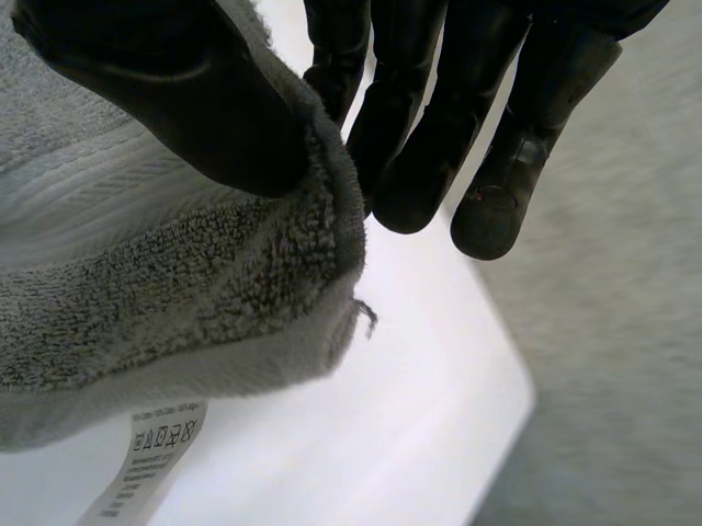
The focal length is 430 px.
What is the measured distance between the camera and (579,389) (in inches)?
26.89

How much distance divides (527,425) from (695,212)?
431mm

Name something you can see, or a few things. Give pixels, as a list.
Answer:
- loose thread (370, 317)
- small white care label (148, 460)

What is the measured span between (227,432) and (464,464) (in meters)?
0.322

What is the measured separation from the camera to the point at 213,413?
0.332 meters

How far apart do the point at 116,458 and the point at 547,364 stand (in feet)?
2.110

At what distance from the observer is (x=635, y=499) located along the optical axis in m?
0.672

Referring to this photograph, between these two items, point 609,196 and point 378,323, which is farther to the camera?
point 609,196

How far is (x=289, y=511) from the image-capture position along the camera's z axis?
0.345 meters

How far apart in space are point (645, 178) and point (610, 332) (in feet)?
0.747

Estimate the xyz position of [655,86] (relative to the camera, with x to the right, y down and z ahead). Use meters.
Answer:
(0.387, -0.218, 0.537)

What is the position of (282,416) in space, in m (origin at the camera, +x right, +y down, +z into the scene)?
(-0.056, 0.136, 0.372)

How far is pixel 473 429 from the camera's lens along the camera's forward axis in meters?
0.561

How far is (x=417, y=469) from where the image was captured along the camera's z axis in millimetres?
462

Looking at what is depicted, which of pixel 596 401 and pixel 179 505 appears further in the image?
pixel 596 401

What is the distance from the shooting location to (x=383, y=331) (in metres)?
0.507

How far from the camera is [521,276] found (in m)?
0.697
